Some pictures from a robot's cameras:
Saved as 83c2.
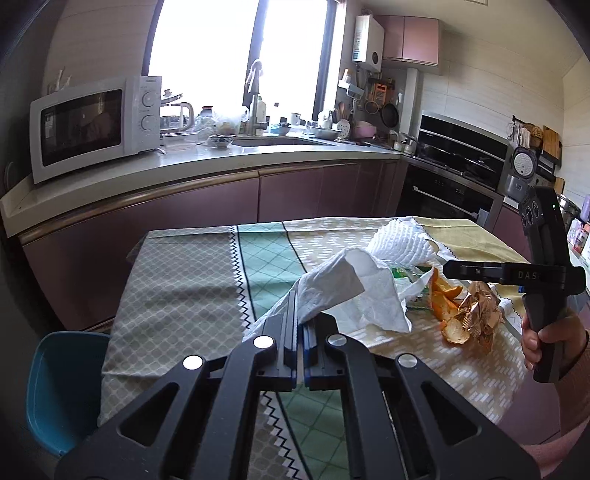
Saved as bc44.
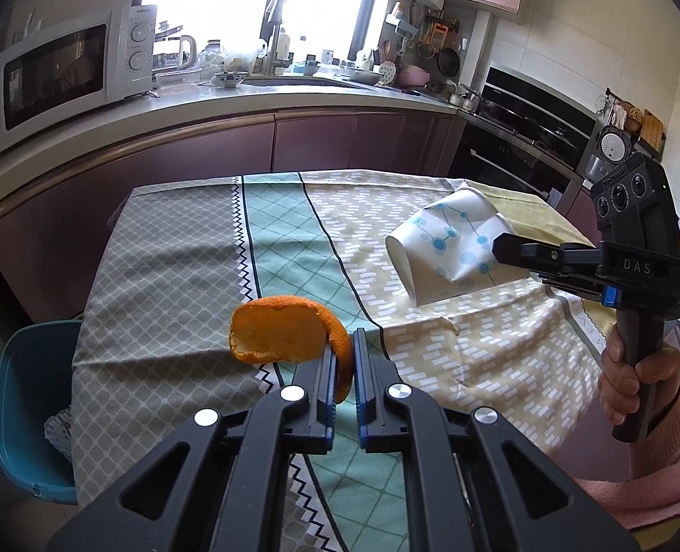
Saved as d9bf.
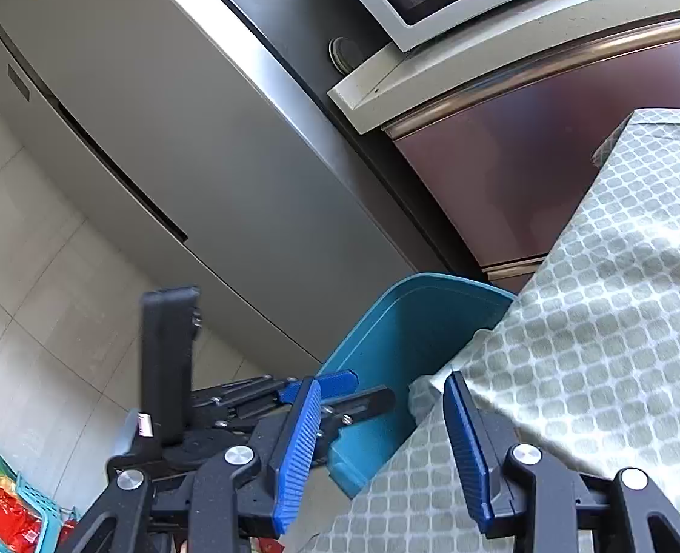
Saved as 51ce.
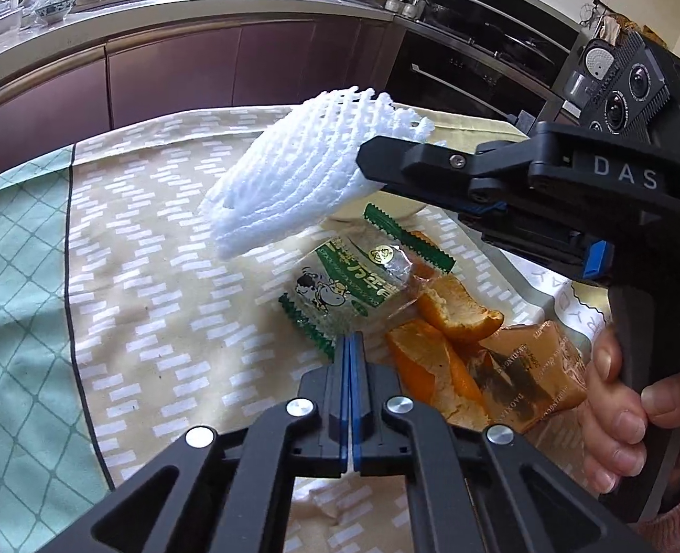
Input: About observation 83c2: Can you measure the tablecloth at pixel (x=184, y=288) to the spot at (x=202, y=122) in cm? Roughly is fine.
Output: approx 98 cm
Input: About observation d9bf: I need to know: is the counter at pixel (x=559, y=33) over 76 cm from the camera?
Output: no
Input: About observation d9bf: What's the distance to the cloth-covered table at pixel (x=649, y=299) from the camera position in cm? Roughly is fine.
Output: The cloth-covered table at pixel (x=649, y=299) sits about 14 cm away.
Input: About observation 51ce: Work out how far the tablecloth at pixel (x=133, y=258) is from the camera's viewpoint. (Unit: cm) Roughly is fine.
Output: It's roughly 15 cm from the lens.
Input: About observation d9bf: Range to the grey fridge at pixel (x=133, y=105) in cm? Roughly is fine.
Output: Looks like 54 cm.
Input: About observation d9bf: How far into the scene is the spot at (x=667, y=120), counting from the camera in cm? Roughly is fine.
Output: It's roughly 19 cm from the lens.
